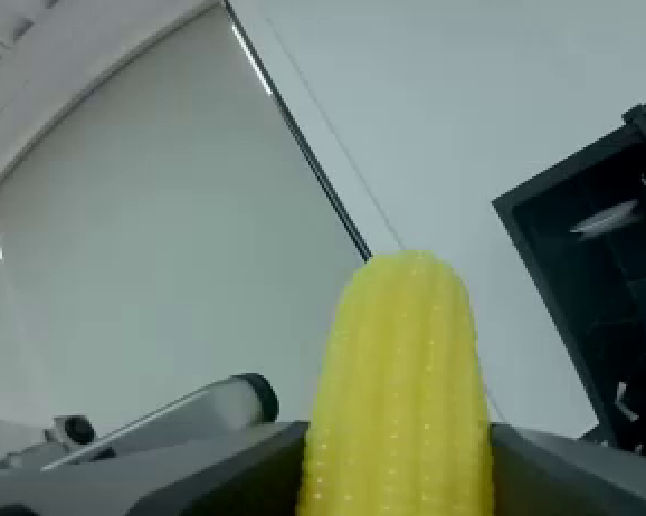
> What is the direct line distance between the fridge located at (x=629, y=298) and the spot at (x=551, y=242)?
14.1 inches.
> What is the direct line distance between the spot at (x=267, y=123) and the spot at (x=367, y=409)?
59.9 inches.
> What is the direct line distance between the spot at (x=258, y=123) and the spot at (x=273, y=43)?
13.6 inches.
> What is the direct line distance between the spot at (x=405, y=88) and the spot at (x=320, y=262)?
29.5 inches.
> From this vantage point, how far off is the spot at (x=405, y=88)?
43.5 inches.
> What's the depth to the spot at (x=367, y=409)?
3.1 inches.
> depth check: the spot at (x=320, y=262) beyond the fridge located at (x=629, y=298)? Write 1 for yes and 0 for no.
1
